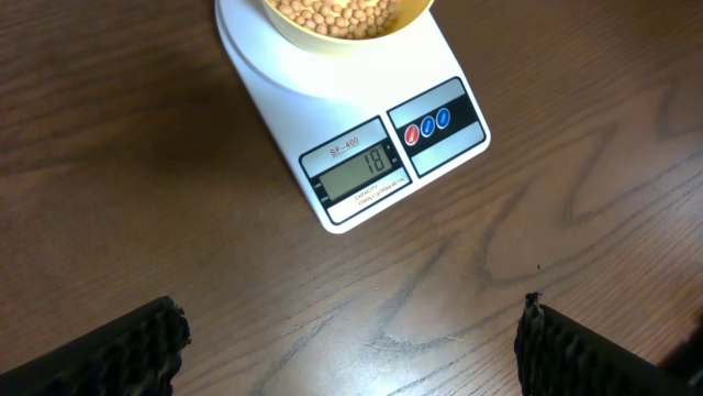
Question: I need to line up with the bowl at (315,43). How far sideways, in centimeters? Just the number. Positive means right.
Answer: -2

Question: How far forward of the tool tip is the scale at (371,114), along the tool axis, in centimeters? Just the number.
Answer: 19

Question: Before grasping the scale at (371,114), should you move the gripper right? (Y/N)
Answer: Y

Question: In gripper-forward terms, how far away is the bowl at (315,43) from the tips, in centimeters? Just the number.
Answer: 15

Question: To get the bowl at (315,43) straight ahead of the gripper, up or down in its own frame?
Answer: up

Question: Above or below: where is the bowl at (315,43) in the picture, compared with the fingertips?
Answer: above

